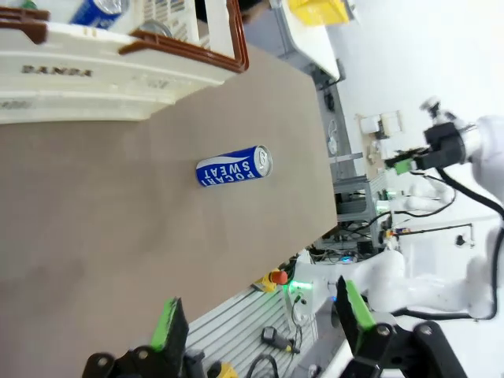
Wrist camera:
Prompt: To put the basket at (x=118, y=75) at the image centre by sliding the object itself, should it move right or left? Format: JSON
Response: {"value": "right"}

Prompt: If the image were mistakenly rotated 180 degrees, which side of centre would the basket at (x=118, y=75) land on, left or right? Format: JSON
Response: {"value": "right"}

